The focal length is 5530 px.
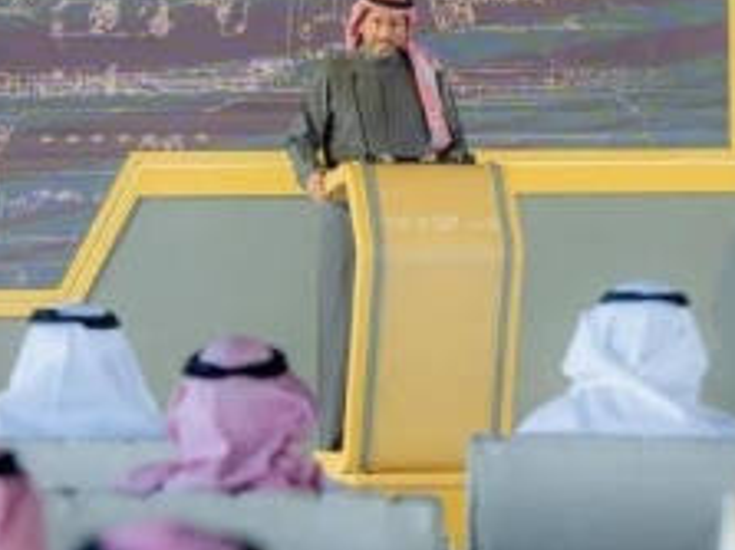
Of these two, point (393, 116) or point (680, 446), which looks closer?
point (680, 446)

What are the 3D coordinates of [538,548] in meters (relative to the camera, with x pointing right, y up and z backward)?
(0.25, -0.39, -7.94)

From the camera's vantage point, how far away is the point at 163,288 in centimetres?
1626

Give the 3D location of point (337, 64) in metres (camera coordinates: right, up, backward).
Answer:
(-0.08, 0.56, -14.69)

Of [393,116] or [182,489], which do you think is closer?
[182,489]

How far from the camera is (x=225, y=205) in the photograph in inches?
639

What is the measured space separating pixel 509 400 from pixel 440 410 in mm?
223

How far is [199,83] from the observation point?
16234 mm

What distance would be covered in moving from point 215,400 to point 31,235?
8196mm

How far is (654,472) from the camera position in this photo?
794 cm

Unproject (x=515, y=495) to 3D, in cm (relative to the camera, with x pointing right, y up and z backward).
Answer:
(21, -31, -789)

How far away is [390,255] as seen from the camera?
1287 cm

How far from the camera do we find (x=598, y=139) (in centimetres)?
1639

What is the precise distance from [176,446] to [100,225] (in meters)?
7.81

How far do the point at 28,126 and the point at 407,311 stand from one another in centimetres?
346

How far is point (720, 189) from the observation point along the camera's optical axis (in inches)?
646

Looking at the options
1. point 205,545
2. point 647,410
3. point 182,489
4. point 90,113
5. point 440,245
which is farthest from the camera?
point 90,113

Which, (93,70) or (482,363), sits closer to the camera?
(482,363)

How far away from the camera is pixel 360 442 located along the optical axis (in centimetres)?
1315

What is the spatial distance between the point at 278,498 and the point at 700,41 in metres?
9.81

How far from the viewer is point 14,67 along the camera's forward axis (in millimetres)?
16194

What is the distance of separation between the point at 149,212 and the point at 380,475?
327 cm

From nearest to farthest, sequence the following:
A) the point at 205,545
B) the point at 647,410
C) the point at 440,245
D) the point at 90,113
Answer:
1. the point at 205,545
2. the point at 647,410
3. the point at 440,245
4. the point at 90,113
